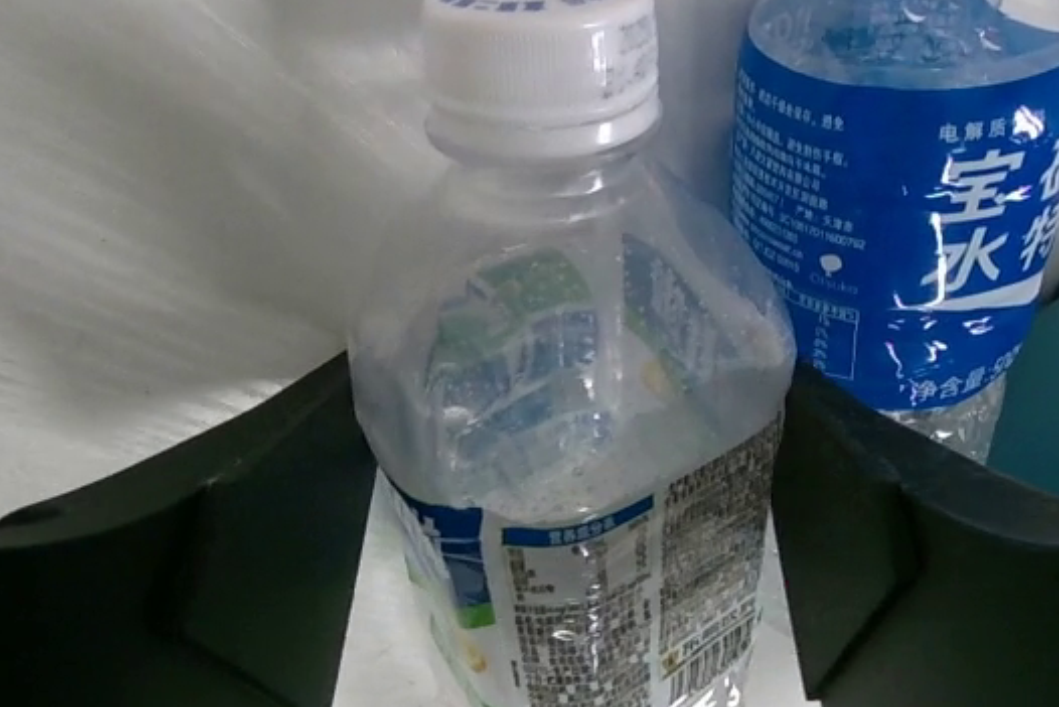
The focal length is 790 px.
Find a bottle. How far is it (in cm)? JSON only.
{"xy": [576, 375], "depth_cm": 10.1}
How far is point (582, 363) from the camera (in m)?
0.101
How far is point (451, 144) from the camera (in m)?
0.101
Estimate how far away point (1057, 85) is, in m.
0.118
